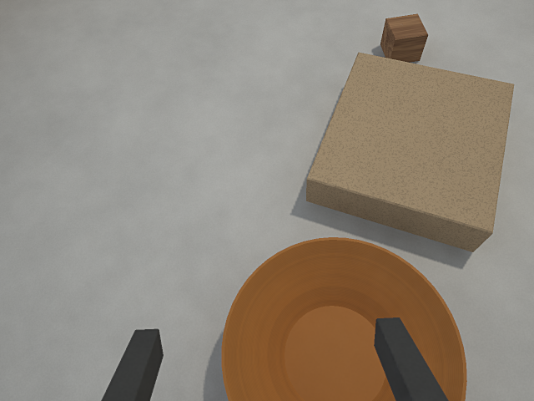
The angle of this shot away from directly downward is 29 deg.
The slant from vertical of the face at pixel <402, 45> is 0 deg.
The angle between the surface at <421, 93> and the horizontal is 0 deg.
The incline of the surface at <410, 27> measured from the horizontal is 0 deg.
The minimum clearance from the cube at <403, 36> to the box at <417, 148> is 0.02 m.
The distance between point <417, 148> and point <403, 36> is 0.10 m.
